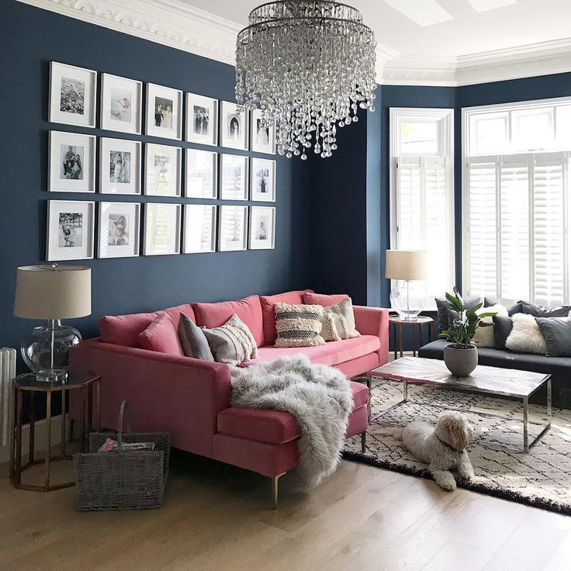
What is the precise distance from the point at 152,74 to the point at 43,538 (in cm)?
327

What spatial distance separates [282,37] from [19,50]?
1.70m

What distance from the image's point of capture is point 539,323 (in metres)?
5.40

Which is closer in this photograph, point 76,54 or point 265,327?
point 76,54

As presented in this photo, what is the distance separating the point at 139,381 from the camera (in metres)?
3.80

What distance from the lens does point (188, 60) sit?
5.02 meters

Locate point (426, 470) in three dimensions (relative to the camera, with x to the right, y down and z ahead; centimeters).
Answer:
(82, 108, 371)

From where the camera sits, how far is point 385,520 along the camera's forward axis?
3.14m

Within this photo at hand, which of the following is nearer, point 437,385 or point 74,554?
point 74,554

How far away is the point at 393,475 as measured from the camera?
12.2 ft

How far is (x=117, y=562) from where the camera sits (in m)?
2.74

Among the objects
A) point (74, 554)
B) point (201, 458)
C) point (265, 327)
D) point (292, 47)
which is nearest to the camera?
point (74, 554)

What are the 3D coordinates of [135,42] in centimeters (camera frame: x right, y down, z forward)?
(-109, -176, 458)

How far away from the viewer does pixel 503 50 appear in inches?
235

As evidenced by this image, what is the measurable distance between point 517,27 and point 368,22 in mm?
1284

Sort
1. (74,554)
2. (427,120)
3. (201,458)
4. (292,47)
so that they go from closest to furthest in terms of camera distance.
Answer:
(74,554)
(292,47)
(201,458)
(427,120)

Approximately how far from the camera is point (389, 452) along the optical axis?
4.04 m

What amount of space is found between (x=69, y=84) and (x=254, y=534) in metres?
3.02

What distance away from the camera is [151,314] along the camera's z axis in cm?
446

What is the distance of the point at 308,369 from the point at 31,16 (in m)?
2.79

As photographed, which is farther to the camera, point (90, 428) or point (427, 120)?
point (427, 120)

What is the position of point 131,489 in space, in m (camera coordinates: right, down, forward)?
(-0.79, 1.05, 3.26)

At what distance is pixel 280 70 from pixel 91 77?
1.57m
